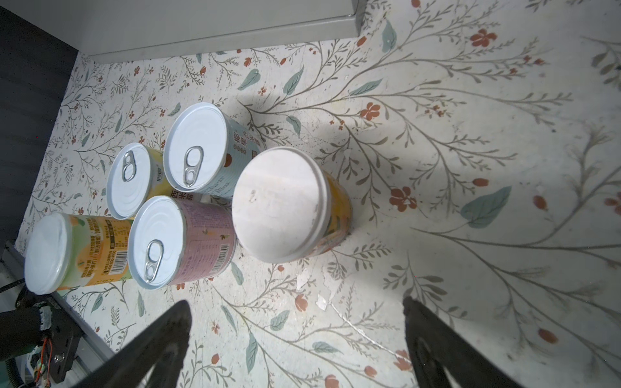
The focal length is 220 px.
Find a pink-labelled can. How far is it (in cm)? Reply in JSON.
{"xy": [182, 233], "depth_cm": 17.4}
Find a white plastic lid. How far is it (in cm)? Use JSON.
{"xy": [281, 197], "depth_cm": 12.6}
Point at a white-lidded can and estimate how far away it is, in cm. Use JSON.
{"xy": [212, 147], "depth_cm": 18.0}
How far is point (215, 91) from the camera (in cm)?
28.1
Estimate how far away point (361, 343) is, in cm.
16.2
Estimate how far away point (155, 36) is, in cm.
30.0
